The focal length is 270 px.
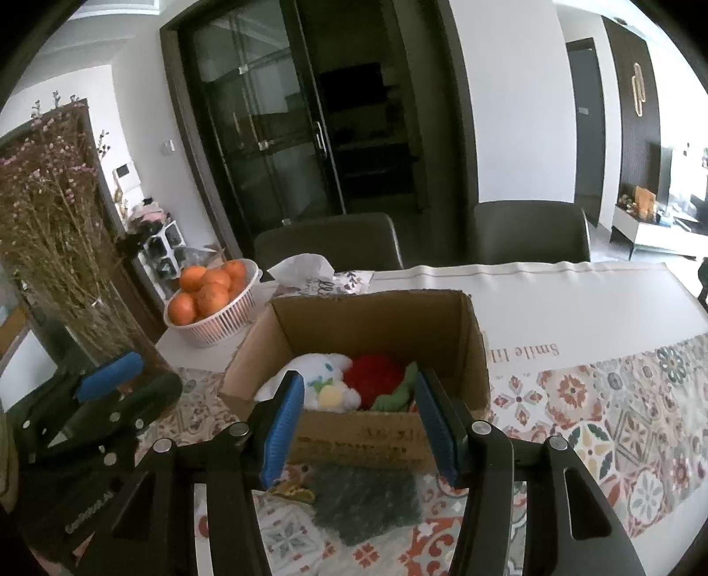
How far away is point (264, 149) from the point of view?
4.281 feet

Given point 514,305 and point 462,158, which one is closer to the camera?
point 514,305

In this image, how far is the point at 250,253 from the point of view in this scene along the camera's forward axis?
1775 mm

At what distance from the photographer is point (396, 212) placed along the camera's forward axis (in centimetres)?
156.3

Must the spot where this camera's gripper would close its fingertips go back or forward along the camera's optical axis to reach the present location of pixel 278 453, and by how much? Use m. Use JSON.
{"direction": "back", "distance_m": 0.055}

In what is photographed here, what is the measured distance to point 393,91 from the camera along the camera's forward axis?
1.110 metres

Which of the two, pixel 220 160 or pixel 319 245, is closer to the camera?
pixel 319 245

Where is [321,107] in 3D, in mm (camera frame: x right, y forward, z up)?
(-188, 1123, 1015)

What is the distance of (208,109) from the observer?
3.714ft

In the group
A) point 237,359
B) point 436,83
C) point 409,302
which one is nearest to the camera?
point 237,359

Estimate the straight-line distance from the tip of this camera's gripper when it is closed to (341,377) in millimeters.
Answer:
176

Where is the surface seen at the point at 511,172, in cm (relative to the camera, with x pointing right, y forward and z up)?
(75.9, 108.0, 65.8)

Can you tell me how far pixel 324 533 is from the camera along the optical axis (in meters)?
0.224

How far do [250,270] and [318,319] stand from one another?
38.3cm

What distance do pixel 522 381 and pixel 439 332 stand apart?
0.526 ft

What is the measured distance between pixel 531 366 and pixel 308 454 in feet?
1.078

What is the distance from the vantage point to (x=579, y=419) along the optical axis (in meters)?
0.249

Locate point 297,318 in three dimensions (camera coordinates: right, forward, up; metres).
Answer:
(-0.076, 0.334, -0.017)

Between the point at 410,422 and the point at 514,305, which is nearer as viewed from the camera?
the point at 410,422

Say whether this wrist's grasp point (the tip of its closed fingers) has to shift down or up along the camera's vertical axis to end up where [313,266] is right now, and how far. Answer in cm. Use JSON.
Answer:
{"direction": "up", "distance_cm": 10.7}

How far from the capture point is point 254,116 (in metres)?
1.175

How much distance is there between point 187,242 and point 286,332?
1.746 meters

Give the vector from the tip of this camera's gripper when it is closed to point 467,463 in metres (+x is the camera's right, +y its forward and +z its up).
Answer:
(0.031, -0.064, -0.010)

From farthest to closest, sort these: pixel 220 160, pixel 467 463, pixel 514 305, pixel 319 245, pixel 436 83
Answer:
pixel 220 160 > pixel 436 83 > pixel 319 245 > pixel 514 305 > pixel 467 463

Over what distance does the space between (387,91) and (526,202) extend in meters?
1.069

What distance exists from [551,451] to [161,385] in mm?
171

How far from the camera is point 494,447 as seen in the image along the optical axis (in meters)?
0.065
